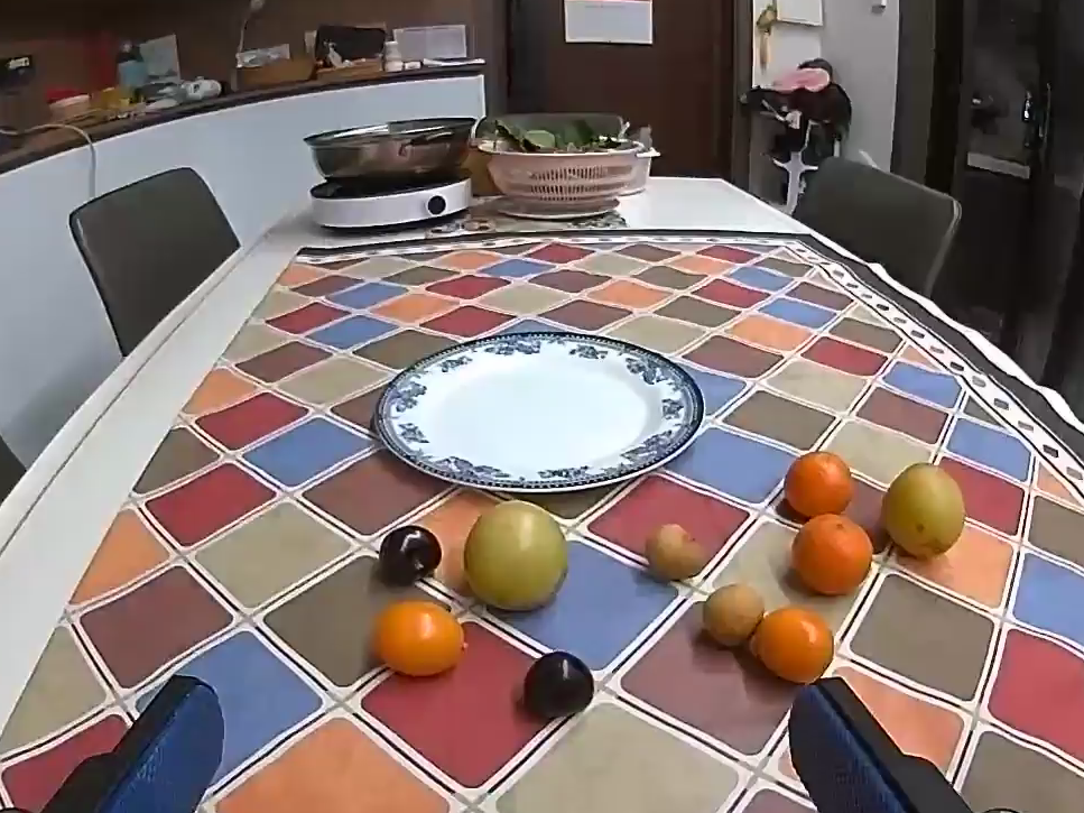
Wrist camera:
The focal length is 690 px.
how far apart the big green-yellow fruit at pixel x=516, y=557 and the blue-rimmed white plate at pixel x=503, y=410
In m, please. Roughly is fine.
0.19
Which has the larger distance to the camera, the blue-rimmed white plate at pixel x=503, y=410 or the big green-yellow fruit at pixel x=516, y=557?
blue-rimmed white plate
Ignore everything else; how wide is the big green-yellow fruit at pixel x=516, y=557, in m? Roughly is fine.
0.05
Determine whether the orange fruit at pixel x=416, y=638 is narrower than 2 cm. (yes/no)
no
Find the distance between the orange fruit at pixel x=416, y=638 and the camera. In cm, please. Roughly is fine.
28
